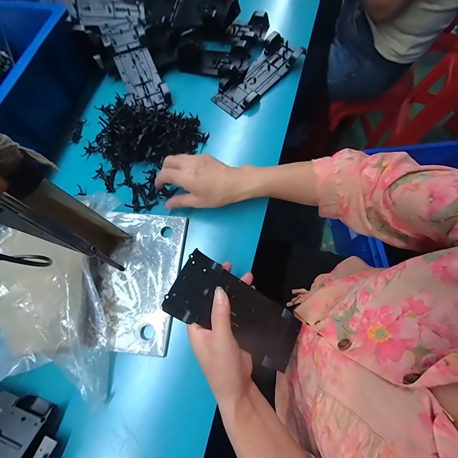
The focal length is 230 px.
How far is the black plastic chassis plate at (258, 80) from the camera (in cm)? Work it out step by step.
Edge pixels: (228, 113), (301, 47)
Physical span ≈ 19.1 cm
Span in the image = √((301 - 228)² + (113 - 47)²) = 98 px
Distance from the camera = focal length · physical span / span in the image = 230 · 19.1 / 98 = 44.8 cm
